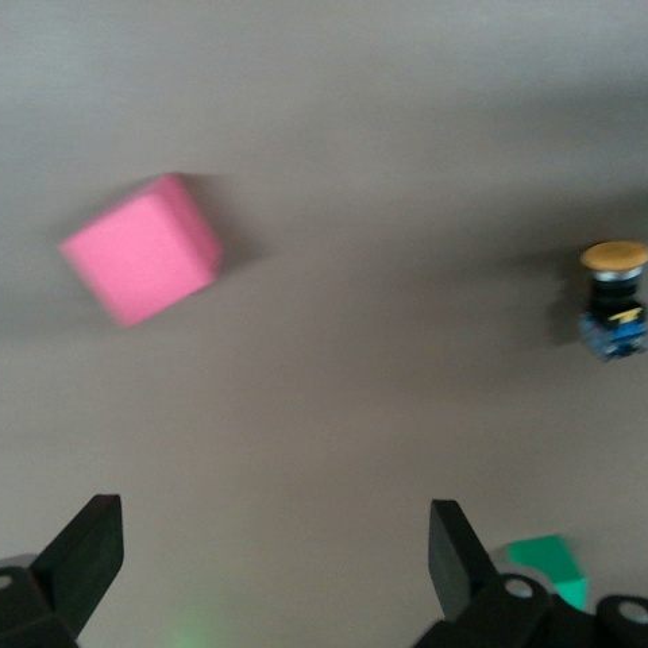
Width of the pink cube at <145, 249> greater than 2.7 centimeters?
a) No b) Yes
b
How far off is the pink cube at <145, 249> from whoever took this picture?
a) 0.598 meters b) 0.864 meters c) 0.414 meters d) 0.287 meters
d
